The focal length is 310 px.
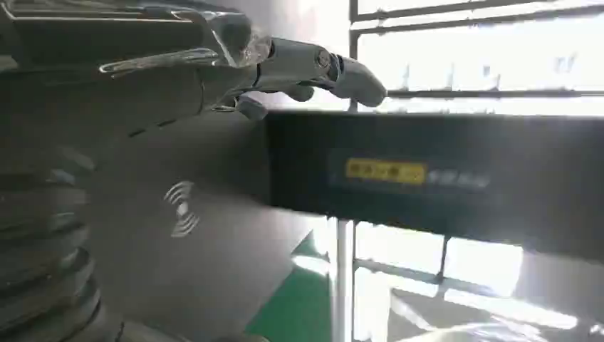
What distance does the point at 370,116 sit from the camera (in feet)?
1.066

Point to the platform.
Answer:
(192,236)
